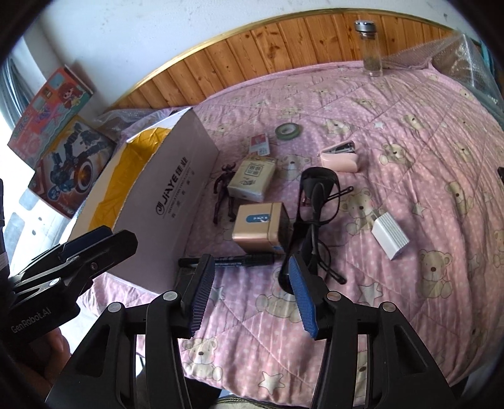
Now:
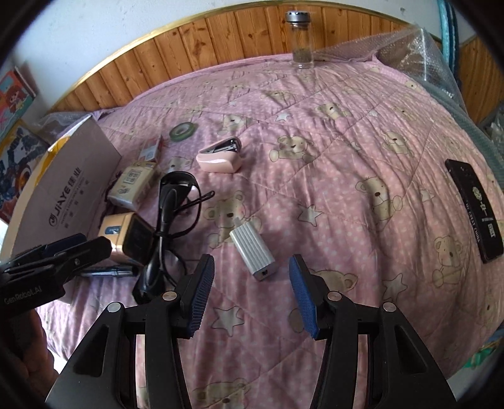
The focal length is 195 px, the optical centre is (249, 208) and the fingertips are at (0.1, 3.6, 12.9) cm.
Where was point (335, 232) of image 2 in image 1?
[436, 222]
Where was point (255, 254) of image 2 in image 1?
[398, 237]
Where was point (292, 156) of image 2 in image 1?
[398, 161]
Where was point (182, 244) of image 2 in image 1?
[322, 232]
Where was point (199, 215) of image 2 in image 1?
[339, 206]
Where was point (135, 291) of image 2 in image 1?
[282, 277]
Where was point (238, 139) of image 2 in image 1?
[353, 143]
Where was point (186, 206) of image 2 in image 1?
[330, 198]
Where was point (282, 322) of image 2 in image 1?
[411, 290]
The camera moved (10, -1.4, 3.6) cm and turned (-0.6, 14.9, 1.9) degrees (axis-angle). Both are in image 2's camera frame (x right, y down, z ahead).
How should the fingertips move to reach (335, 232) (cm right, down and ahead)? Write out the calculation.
Same point in image 1: (436, 222)
Lens distortion: too large to triangulate
Depth ≈ 17.0 cm
Right of the camera ≈ 8.2 cm
Down from the camera ≈ 2.2 cm
From the fingertips = (right, down, depth) − fingertips = (8.2, 2.2, 17.0) − (0.1, 3.6, 12.9) = (8.1, -1.4, 4.1) cm
Would closing now pinch that exact spot? no
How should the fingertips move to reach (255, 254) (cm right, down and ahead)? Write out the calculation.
Same point in image 1: (398, 237)
Lens distortion: too large to triangulate
Depth ≈ 14.9 cm
Right of the camera = (x − centre x) × depth ÷ focal length = (255 − 249) × 14.9 ÷ 195 = 0.5 cm
Down from the camera = (y − centre y) × depth ÷ focal length = (254 − 208) × 14.9 ÷ 195 = 3.5 cm
From the fingertips = (right, down, depth) − fingertips = (0.5, 3.5, 14.9) − (0.1, 3.6, 12.9) = (0.4, -0.1, 2.0) cm
Would closing now pinch that exact spot? no
